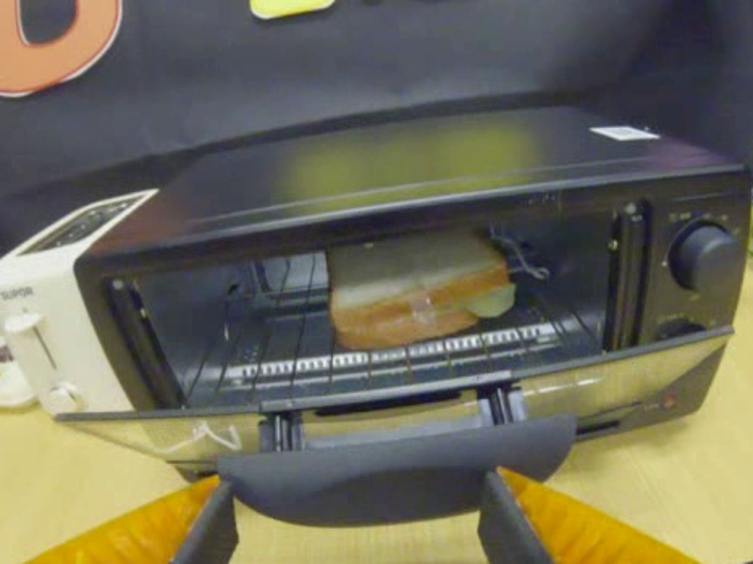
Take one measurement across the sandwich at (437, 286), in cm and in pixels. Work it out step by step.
Actual size ≈ 11.5 cm
Edge pixels: (331, 305), (507, 274)
Size in the image = √((507 − 331)² + (305 − 274)²) = 179 px
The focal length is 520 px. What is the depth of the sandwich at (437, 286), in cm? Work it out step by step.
Depth = focal length × actual size ÷ size in the image = 520 × 11.5 ÷ 179 = 33.4 cm
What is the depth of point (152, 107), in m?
0.596
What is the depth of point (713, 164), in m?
0.198
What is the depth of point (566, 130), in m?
0.315
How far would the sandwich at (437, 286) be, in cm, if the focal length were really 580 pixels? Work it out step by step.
Depth = focal length × actual size ÷ size in the image = 580 × 11.5 ÷ 179 = 37.3 cm
